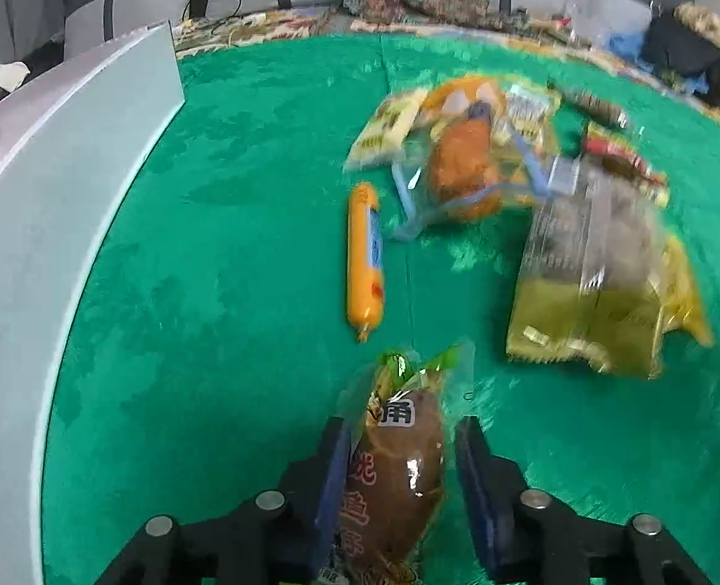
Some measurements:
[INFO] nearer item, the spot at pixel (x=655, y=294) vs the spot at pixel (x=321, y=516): The spot at pixel (x=321, y=516).
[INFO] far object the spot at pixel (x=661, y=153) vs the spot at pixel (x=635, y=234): The spot at pixel (x=661, y=153).
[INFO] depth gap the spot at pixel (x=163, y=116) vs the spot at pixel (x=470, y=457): 20.8 centimeters.
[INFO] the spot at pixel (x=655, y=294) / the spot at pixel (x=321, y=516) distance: 14.9 centimeters.
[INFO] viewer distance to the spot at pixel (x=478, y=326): 17.0 centimeters.
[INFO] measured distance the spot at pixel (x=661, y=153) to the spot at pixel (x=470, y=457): 41.5 centimeters.
